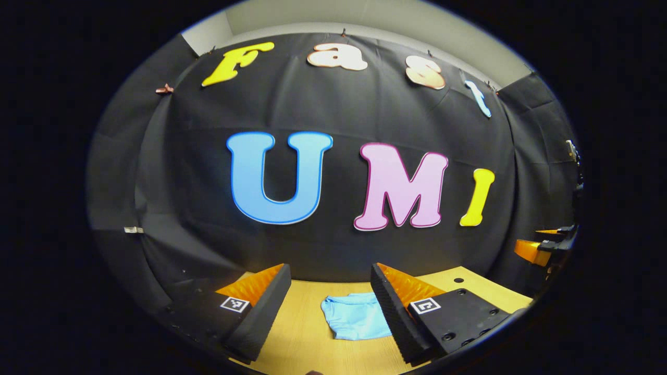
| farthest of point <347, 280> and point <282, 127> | Point <347, 280>. |
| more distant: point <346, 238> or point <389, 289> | Point <346, 238>. |
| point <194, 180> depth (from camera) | 43.2cm. |
